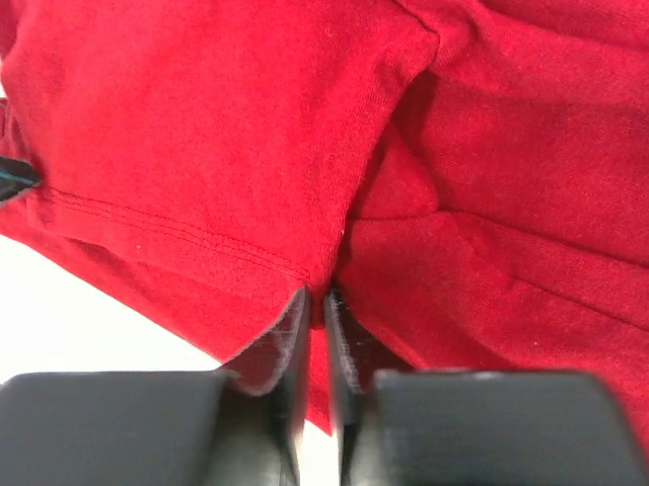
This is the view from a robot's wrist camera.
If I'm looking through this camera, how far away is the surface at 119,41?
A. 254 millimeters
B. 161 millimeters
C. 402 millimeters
B
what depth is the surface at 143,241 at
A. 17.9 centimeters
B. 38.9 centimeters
A
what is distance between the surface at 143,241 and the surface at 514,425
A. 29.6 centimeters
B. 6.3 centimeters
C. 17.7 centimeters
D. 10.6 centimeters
C
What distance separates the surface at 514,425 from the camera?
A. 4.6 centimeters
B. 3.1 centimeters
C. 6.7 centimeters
B
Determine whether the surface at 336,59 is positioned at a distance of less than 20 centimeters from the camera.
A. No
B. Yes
B
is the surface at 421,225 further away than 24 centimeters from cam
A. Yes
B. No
B
